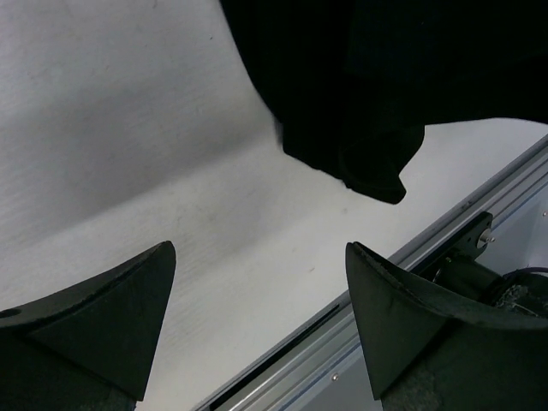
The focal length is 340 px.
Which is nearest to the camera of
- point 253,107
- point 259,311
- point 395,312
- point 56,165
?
point 395,312

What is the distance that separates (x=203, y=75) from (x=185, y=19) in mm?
26

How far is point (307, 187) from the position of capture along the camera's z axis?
0.24 meters

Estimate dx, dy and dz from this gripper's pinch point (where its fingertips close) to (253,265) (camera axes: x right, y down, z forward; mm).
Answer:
(-9, 24, 95)

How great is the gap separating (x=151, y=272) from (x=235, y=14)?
0.13 m

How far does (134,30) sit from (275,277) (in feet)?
0.61

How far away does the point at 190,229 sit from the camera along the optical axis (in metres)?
0.20

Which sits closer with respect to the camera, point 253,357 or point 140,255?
point 140,255

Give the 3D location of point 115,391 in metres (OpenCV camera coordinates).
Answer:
(-0.044, 0.051, 0.093)

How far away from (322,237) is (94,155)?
17.7 cm

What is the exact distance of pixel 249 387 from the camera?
31.0 centimetres

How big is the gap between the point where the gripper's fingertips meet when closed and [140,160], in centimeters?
7.9

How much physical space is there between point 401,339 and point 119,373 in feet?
0.26

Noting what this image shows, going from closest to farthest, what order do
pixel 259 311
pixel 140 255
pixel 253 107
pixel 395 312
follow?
pixel 395 312, pixel 140 255, pixel 253 107, pixel 259 311

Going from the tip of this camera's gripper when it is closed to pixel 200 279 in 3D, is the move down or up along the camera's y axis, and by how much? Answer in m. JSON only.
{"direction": "down", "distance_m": 0.030}

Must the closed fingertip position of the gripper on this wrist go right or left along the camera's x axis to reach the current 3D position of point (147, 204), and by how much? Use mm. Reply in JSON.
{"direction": "left", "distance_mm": 63}

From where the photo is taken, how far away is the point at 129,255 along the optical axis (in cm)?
19.0

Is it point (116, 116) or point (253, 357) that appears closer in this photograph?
point (116, 116)

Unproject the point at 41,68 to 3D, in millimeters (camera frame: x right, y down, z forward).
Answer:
(-94, -57, 136)

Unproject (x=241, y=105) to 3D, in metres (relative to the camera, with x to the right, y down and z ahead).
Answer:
(-0.017, -0.058, 0.190)

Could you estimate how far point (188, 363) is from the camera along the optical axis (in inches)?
9.85

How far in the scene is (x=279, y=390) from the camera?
338mm

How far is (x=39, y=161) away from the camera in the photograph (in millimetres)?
148

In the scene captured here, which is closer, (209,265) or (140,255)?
(140,255)

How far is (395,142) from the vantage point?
0.25 meters

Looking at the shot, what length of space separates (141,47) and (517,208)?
0.55 metres

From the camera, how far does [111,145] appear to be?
0.16 meters
